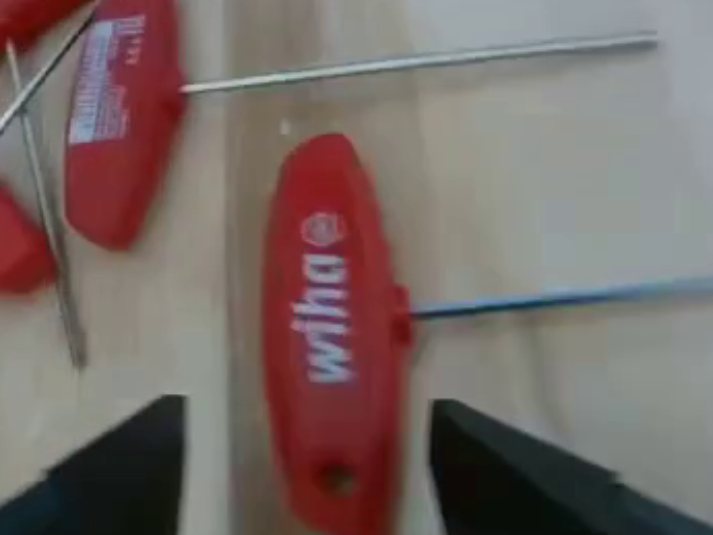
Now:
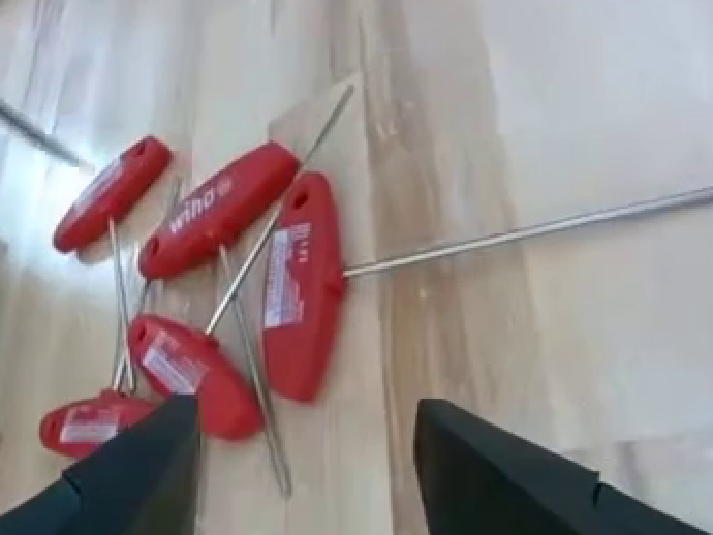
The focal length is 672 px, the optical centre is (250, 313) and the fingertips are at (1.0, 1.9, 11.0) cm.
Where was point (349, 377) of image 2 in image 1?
[180, 221]
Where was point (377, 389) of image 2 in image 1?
[216, 238]
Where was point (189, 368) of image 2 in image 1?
out of view
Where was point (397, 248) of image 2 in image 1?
[255, 66]
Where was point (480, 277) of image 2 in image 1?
[359, 109]
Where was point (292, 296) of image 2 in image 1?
[112, 106]
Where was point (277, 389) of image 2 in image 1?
[79, 228]
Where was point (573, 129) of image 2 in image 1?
out of view
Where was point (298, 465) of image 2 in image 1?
[100, 329]
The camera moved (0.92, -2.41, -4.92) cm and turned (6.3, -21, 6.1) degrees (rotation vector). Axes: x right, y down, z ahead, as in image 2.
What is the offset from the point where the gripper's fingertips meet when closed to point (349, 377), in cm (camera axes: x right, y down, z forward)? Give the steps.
Same point in image 1: (180, 221)
Lens distortion: small
Corrected for the turn = (180, 221) rotated by (-6.3, 21, -6.1) degrees = (424, 289)
Parallax in y = 289 - 377 = -88 px
Pixels from centre = 289 - 313 = -24 px
Depth = (focal length · move down - pixels from centre · move ahead) / parallax = (672 · (-2.41) - (-24) · (-4.92)) / (-88) = (-1619.52 - 118.08) / (-88) = -1737.6 / (-88) = 19.7 cm
Right of the camera = (x - centre x) · depth / focal length = (349 - 250) · 19.7 / 672 = 2.9 cm
Down from the camera = (y - centre y) · depth / focal length = (377 - 313) · 19.7 / 672 = 1.9 cm
Offset = (right, down, depth) - fingertips = (2.9, 1.9, 19.7) - (1.0, 1.9, 11.0) = (1.9, 0.0, 8.7) cm
Would closing now pinch that exact spot? no
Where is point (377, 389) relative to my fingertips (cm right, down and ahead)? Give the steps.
Same point in image 1: (216, 238)
Lens distortion: small
Corrected for the turn = (216, 238) rotated by (-6.3, 21, -6.1) degrees = (465, 302)
Parallax in x = 465 - 377 = 88 px
Pixels from centre = 465 - 250 = 215 px
Depth = (focal length · move right - pixels from centre · move ahead) / parallax = (672 · 0.92 - 215 · (-4.92)) / 88 = (618.24 - (-1057.8)) / 88 = 1676.04 / 88 = 19.0 cm
Right of the camera = (x - centre x) · depth / focal length = (377 - 250) · 19.0 / 672 = 3.6 cm
Down from the camera = (y - centre y) · depth / focal length = (389 - 313) · 19.0 / 672 = 2.1 cm
Offset = (right, down, depth) - fingertips = (3.6, 2.1, 19.0) - (1.0, 1.9, 11.0) = (2.6, 0.2, 8.0) cm
Would closing now pinch that exact spot? no
